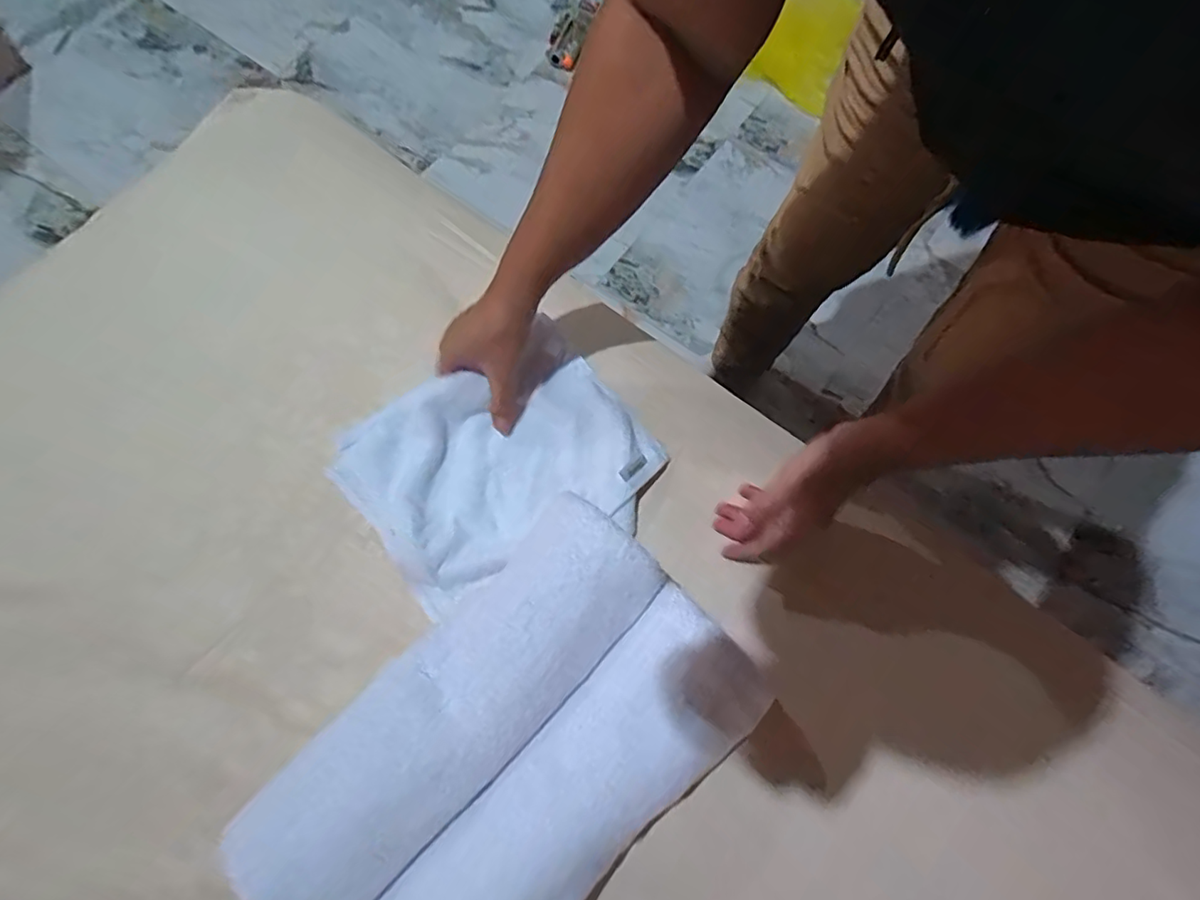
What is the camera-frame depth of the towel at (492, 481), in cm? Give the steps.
Edges: (383, 546), (621, 403)
Actual size across the line of sight ≈ 25.3 cm
Size in the image = √((621 - 383)² + (546 - 403)²) = 278 px
Focal length ≈ 570 px
Depth = focal length · actual size / size in the image = 570 · 25.3 / 278 = 51.9 cm
